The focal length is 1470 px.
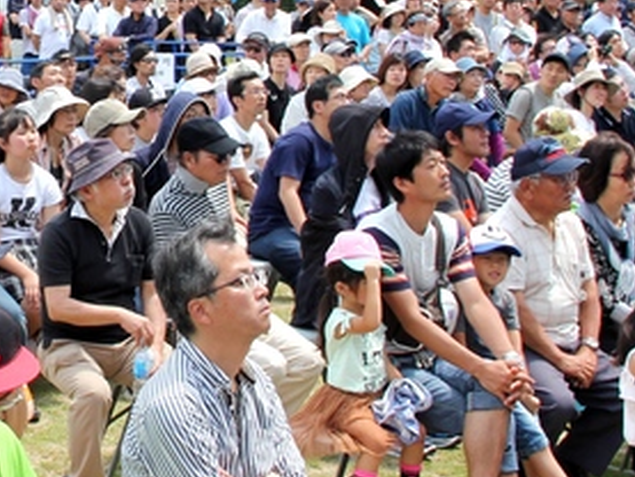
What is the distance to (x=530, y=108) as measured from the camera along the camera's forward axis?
39.1 feet

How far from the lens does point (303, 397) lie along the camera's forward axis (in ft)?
22.2

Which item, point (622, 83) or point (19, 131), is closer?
point (19, 131)

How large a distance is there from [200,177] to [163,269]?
321 centimetres

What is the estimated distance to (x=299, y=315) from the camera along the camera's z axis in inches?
305

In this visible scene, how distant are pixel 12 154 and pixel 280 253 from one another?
1725mm

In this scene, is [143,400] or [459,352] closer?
[143,400]

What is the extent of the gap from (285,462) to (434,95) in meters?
6.55

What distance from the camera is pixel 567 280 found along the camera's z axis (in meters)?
6.64

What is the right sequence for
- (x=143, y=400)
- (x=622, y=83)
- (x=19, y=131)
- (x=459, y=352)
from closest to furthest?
(x=143, y=400)
(x=459, y=352)
(x=19, y=131)
(x=622, y=83)

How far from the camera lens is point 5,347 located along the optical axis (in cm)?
360

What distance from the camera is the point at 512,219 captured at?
6.65 meters

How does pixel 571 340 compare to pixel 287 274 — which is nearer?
pixel 571 340

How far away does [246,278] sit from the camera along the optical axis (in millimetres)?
3905

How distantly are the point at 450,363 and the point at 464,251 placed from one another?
0.50 m

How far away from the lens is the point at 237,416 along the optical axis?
397 centimetres

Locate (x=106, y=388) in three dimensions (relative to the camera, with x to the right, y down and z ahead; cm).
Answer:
(-87, 62, 609)

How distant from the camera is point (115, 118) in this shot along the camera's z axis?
317 inches

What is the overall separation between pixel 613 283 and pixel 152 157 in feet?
10.5

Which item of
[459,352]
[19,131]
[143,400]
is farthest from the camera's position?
[19,131]

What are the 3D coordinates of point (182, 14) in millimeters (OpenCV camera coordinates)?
(-1753, -2909, 19034)

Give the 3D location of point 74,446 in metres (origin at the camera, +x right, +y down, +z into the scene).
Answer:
(-1.01, 0.86, 6.07)

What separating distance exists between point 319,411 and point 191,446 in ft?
6.91
